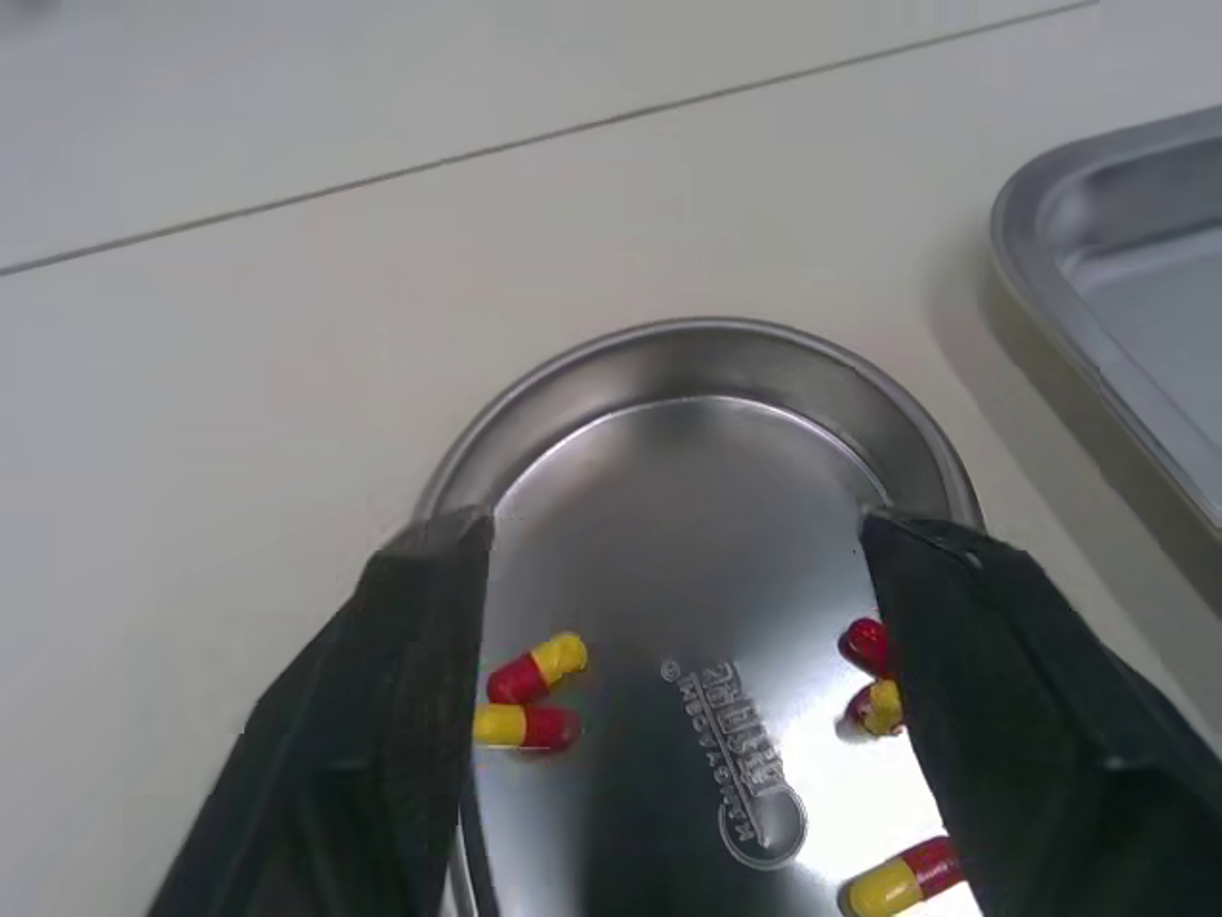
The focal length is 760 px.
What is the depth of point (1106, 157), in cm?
19.1
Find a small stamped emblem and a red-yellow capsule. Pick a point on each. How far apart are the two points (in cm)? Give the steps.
Small stamped emblem: at (760, 816), depth ≈ 13.5 cm
Red-yellow capsule: at (520, 682), depth ≈ 14.4 cm
Difference across the image ≈ 4.9 cm
Depth difference = 14.4 - 13.5 = 0.9 cm
Total distance = √(difference across the image² + depth difference²) = √(4.9² + 0.9²) = 5.0 cm
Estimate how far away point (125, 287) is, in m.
0.227
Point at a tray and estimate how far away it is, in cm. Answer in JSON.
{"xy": [676, 476], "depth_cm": 17.3}
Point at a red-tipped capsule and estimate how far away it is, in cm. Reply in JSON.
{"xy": [863, 644], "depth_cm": 14.8}
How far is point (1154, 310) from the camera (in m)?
0.192
